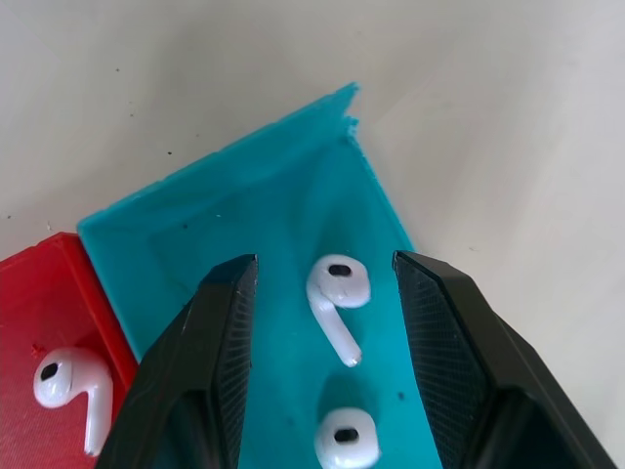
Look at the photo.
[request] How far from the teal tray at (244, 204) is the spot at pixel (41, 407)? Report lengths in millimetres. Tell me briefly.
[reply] About 89mm apart.
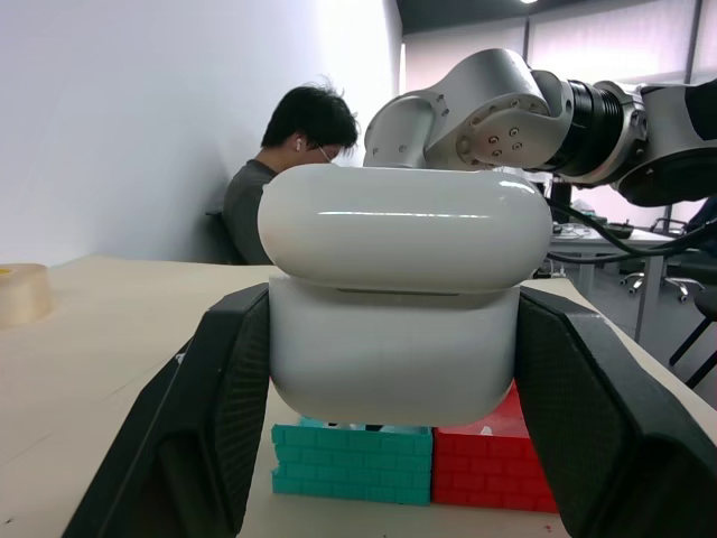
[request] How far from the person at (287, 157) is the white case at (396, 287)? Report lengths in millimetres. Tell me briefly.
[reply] About 1004mm apart.
